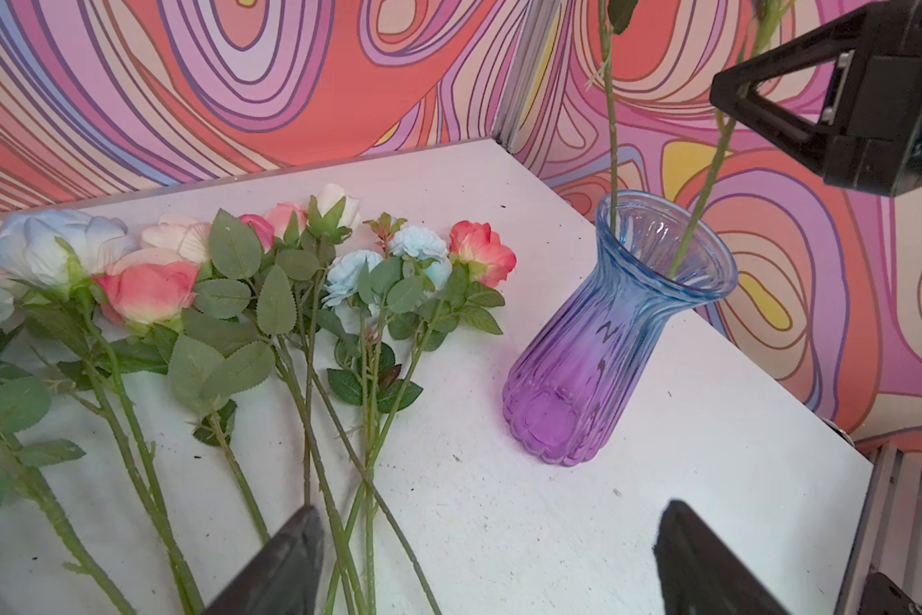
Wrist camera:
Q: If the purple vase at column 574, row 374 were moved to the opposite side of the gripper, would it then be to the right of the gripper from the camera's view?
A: no
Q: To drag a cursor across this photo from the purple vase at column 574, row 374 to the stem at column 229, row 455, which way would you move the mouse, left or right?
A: left
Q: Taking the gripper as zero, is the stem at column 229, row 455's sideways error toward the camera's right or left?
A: left
